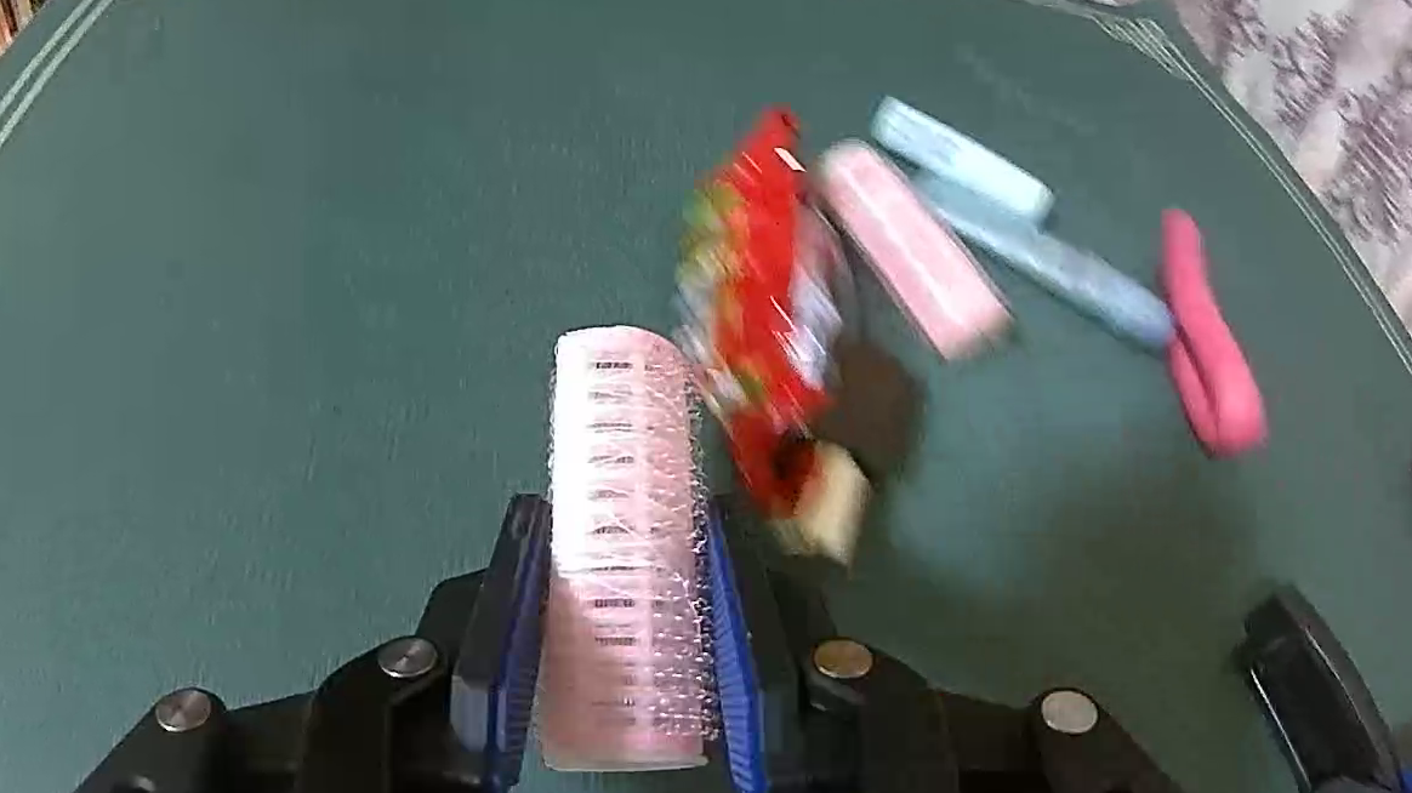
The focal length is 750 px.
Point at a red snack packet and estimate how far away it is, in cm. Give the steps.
Position in the image: (753, 267)
Endpoints: (682, 311), (837, 311)
Size in the image = 837 - 682 = 155 px
Physical size ≈ 3.8 cm
Distance = focal length · physical size / size in the image = 750 · 3.8 / 155 = 18.4 cm
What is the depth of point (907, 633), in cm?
14.9
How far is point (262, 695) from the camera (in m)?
0.122
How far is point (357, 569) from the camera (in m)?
0.144
